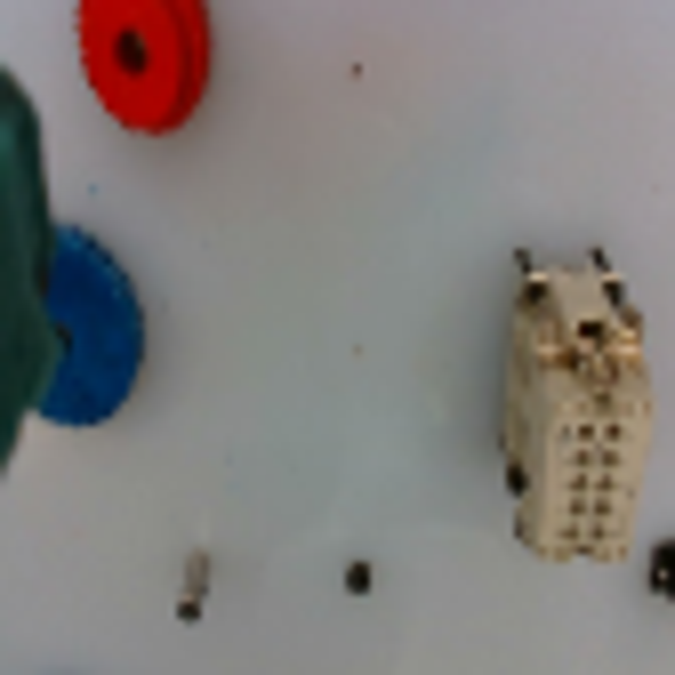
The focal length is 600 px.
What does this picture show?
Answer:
It shows a blurry view of a pale surface with a red disc, a blue disc, a beige part with small holes and a few tiny pieces, with a dark green shape at the left edge.
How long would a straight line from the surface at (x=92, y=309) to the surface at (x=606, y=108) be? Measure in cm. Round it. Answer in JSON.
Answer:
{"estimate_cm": 24}
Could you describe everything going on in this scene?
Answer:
A pale, flat surface holds a red disc near the top left, a blue disc below it that is partly hidden by a dark green shape at the left edge, and a beige block-like part with rows of small dark holes on the right. A few small pieces, some dark and one like a little screw or pin, sit near the bottom. The image is quite blurry.
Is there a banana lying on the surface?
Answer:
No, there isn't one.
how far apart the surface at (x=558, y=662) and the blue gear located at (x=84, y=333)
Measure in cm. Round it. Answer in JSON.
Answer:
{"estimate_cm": 31}
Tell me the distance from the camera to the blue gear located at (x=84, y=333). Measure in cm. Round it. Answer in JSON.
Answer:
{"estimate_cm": 28}
